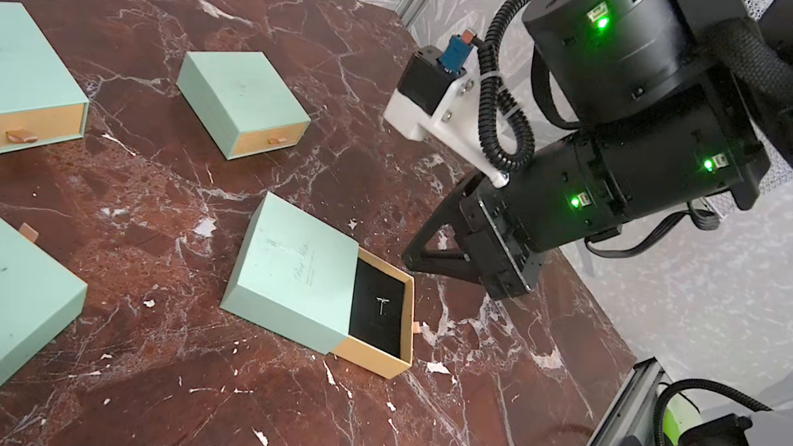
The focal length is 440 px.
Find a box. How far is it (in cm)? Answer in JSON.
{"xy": [308, 284], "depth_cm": 33.6}
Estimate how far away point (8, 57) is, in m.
0.291
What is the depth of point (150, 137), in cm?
37.0
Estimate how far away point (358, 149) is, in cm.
53.2
